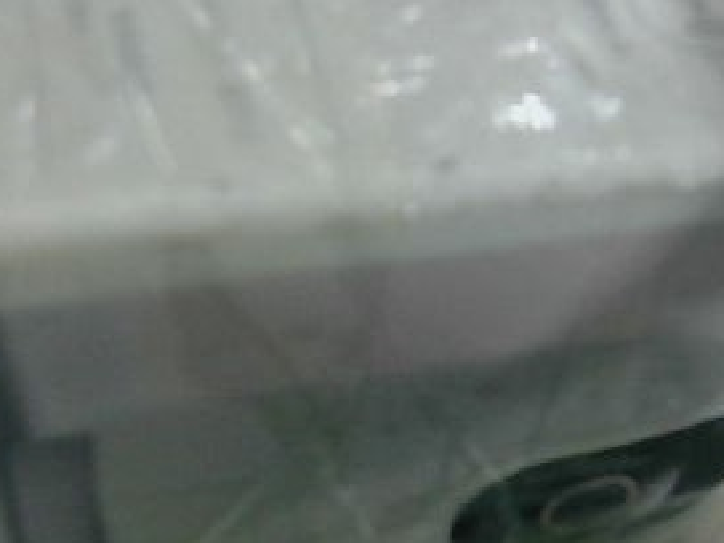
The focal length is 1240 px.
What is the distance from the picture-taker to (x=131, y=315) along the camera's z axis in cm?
10.1

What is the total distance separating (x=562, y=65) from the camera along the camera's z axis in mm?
105

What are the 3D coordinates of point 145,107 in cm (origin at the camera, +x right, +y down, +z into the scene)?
(-1.7, -1.3, 10.1)

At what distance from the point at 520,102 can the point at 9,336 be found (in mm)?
45

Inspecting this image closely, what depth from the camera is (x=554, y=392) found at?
122mm

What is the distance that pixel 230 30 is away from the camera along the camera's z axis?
0.348 ft

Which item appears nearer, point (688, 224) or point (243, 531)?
point (688, 224)

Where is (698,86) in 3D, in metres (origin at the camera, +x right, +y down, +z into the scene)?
(0.029, -0.016, 0.105)

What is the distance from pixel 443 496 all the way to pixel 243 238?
0.161 feet

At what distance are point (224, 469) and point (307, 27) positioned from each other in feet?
0.143

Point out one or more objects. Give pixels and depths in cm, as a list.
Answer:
- box (272,230): 9.7 cm

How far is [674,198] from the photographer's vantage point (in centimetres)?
10.2

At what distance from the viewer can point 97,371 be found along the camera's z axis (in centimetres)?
10.6

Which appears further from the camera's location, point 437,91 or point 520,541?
point 520,541

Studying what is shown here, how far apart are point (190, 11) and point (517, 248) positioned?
3.4 cm

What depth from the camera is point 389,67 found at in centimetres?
10.4

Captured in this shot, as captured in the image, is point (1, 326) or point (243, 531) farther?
point (243, 531)

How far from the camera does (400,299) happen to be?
0.106 m
